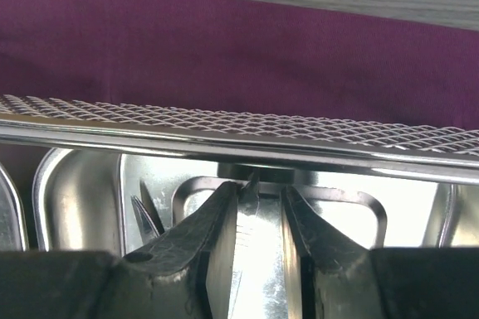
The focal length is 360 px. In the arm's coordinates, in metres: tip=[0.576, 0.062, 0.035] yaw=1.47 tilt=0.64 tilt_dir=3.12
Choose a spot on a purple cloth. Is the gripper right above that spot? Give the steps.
Purple cloth: at (20, 36)
Going straight down, the gripper lands at: (257, 190)
Error right in the picture ~ -0.100 m
Error up in the picture ~ 0.063 m
Picture right, in the arm's axes = (cos(yaw), sin(yaw)) = (cos(1.47), sin(1.47)) = (0.101, 0.995)
Picture up, in the arm's axes = (-sin(yaw), cos(yaw)) = (-0.995, 0.101)
Move = error right * picture right + error up * picture up = -0.100 * (0.101, 0.995) + 0.063 * (-0.995, 0.101) = (-0.073, -0.093) m
New position = tip + move = (0.576, 0.062) + (-0.073, -0.093) = (0.503, -0.031) m
Distance to move = sqrt((-0.073)**2 + (-0.093)**2) = 0.118 m
Lined up (within 0.02 m)? 0.118 >= 0.02, so no
